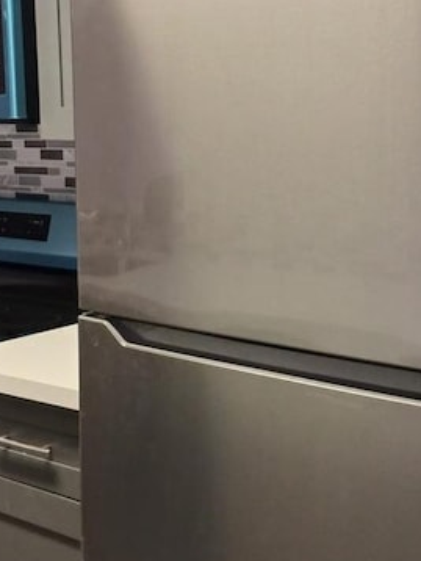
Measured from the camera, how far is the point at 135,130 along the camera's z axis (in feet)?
4.59

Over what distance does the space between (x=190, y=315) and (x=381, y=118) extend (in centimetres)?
41

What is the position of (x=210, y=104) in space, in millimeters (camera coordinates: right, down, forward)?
(0, -234, 1304)

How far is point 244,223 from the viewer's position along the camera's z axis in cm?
129

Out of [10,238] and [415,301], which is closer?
[415,301]

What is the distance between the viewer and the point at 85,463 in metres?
1.56

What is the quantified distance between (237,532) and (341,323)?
35 centimetres

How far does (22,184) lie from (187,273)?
1.48 meters

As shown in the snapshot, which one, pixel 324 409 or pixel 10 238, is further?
pixel 10 238

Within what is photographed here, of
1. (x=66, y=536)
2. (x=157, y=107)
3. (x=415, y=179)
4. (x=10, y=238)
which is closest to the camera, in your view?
(x=415, y=179)

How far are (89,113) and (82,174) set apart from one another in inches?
3.8

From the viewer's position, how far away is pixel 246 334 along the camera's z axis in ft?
4.34

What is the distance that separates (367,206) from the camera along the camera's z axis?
3.85ft

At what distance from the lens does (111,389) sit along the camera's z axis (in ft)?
4.92

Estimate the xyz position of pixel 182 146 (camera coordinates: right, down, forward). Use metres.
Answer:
(-0.04, -0.18, 1.35)

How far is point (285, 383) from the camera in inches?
50.3

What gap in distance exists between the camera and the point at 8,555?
6.63 ft

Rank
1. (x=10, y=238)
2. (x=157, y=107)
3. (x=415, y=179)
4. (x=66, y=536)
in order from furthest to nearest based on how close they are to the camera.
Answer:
(x=10, y=238)
(x=66, y=536)
(x=157, y=107)
(x=415, y=179)

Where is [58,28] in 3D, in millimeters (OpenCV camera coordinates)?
(-330, -547, 2130)

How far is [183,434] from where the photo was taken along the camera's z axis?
1408 millimetres

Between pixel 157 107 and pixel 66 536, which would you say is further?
pixel 66 536

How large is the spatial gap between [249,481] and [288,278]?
0.94 ft

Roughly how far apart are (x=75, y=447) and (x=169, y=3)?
88 centimetres
